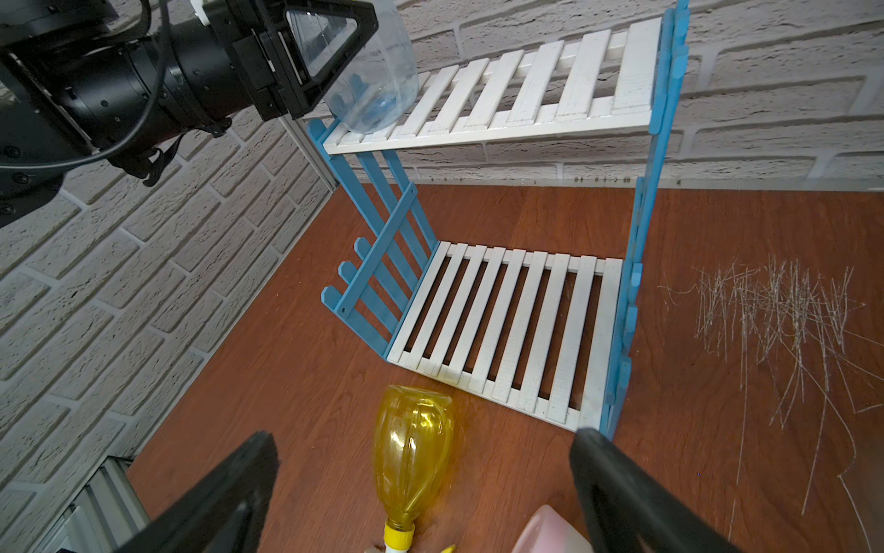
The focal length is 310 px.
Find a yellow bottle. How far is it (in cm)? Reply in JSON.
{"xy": [415, 425], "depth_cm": 32.5}
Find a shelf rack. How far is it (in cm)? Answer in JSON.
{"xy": [646, 50], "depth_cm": 19.8}
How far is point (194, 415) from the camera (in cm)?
56.0
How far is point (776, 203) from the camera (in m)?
0.39
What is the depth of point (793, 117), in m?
0.37
